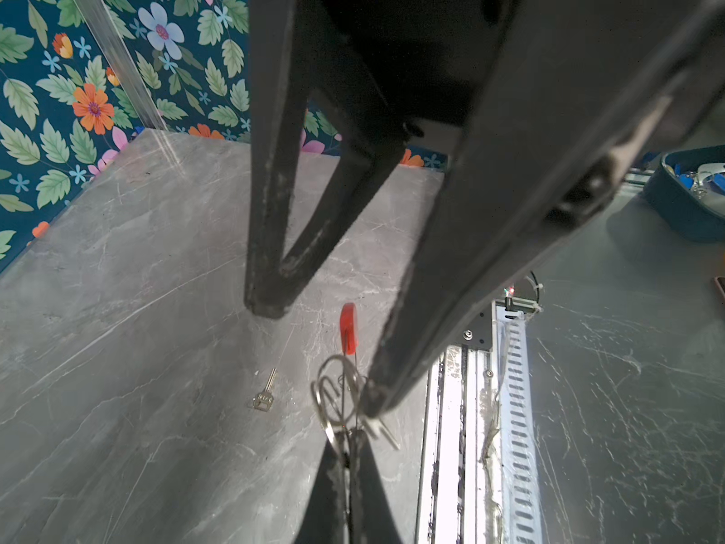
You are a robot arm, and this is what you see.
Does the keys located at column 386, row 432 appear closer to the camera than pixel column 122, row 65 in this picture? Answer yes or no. Yes
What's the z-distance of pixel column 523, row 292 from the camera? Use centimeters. About 48.1 cm
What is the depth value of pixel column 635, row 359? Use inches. About 16.9 in
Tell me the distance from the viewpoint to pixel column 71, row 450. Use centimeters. About 35.1 cm
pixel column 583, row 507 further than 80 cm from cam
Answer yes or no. No
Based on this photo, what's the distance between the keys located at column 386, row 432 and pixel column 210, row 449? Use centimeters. About 21.4 cm
